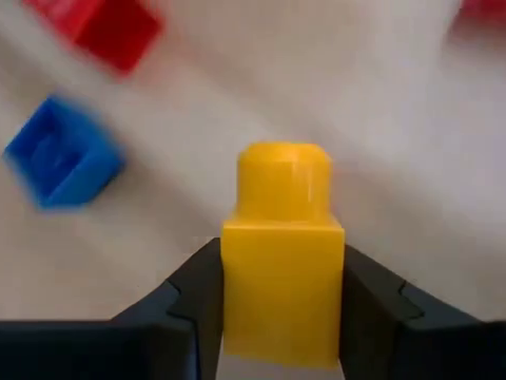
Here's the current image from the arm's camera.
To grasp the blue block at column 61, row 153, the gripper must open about 3.7 cm.
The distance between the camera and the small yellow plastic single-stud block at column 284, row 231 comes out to 8.1 cm.
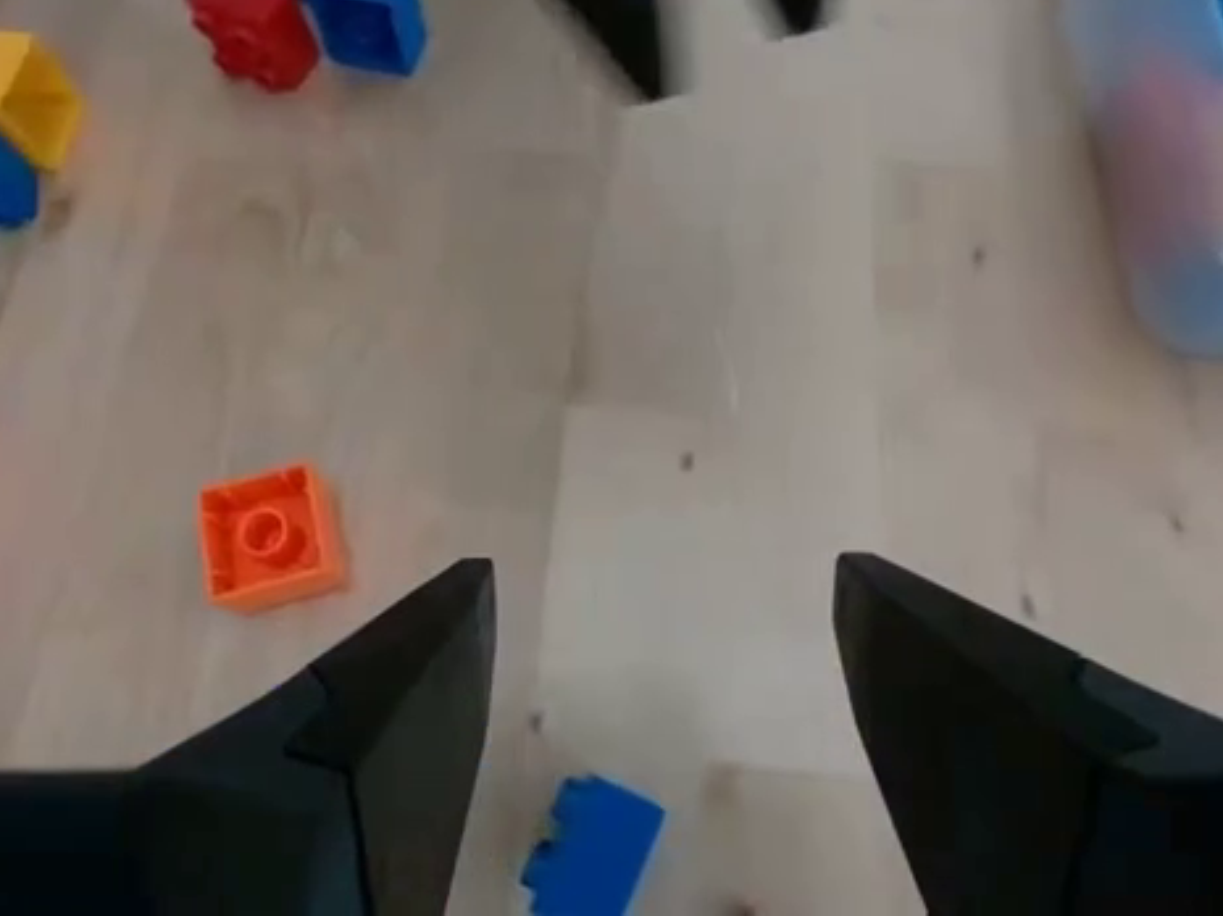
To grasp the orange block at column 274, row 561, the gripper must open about 3.5 cm.
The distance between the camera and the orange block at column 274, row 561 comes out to 22.4 cm.
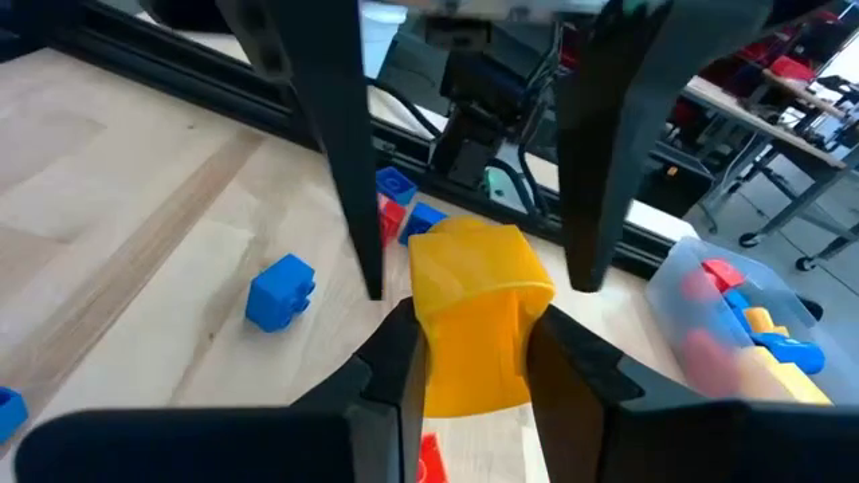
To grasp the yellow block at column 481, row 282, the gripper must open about 2.7 cm.
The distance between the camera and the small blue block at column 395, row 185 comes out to 37.1 cm.
